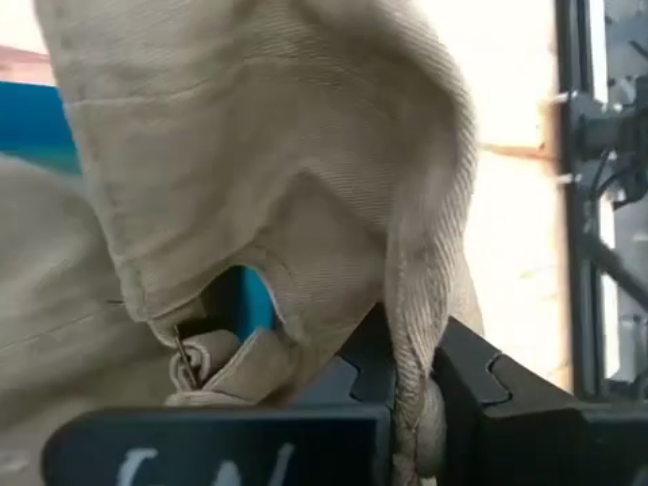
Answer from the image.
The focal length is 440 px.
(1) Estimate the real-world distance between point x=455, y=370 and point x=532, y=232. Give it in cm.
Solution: 52.3 cm
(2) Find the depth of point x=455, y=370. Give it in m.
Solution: 0.069 m
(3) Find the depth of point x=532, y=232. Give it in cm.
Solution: 53.1 cm
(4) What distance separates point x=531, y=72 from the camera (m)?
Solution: 0.534 m
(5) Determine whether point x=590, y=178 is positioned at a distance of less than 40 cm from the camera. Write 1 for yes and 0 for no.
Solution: 0
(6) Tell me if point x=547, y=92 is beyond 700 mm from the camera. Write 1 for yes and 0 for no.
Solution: 0
